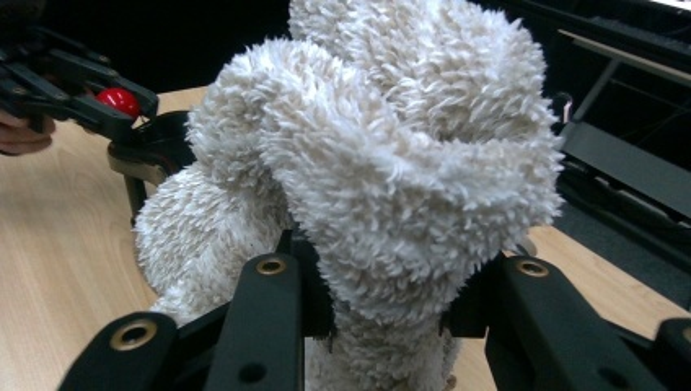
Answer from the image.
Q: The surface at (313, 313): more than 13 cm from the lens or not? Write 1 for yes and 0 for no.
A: 0
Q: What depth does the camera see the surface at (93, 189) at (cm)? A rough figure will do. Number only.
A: 40
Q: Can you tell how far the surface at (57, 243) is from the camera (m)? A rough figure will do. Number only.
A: 0.34
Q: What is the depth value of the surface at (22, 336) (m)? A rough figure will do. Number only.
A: 0.27
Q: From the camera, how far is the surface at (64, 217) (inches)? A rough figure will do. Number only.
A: 14
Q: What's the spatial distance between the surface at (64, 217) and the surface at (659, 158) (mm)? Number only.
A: 1814
